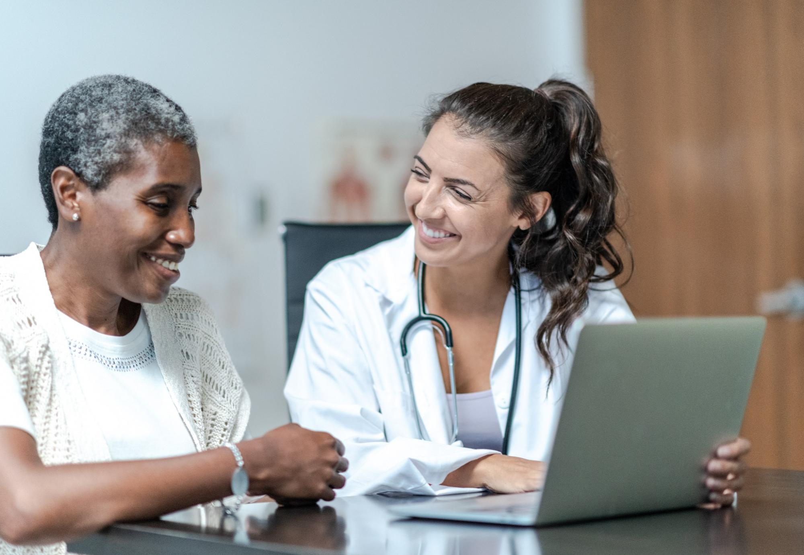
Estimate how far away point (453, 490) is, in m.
2.065
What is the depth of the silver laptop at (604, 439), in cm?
182.4
